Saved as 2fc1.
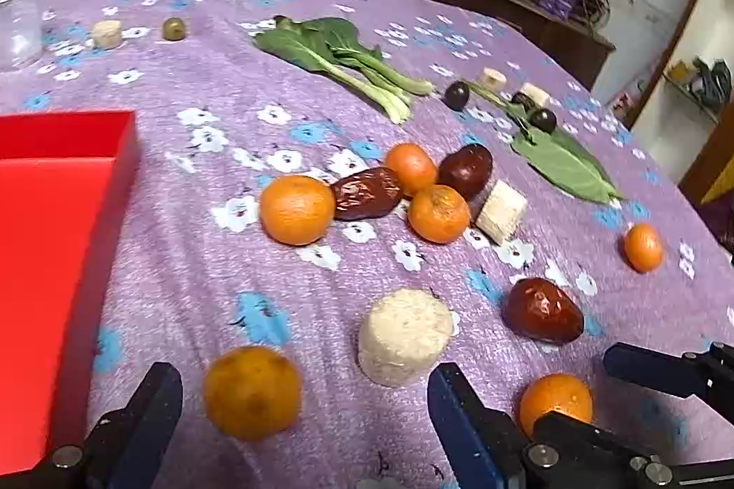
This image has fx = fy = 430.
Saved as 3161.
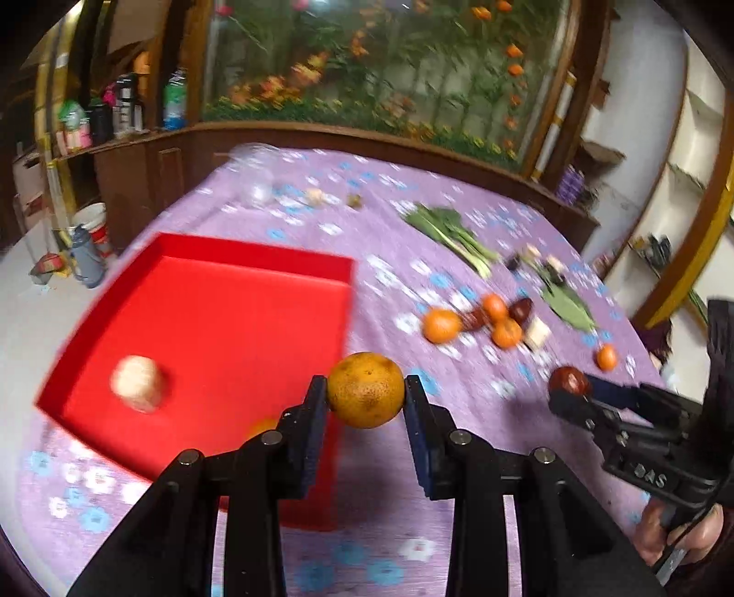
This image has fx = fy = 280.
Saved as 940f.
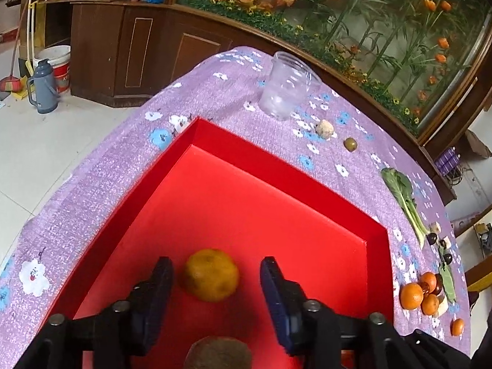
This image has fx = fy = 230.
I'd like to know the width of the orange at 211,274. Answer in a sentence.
The breadth of the orange at 211,274 is about 32 mm.
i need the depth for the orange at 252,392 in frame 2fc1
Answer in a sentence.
The scene depth at the orange at 252,392 in frame 2fc1 is 131 mm.
